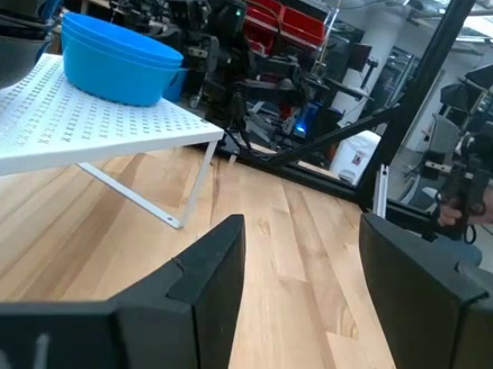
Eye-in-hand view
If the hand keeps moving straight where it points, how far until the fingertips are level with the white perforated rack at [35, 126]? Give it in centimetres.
Around 14.2 cm to go.
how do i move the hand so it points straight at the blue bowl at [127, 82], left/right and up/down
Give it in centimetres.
The offset is 14.6 cm to the left and 1.6 cm up.
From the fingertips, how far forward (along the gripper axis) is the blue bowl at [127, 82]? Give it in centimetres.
Looks like 25.1 cm.
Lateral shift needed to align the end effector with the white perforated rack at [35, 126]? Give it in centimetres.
For the white perforated rack at [35, 126]: 17.0 cm to the left.
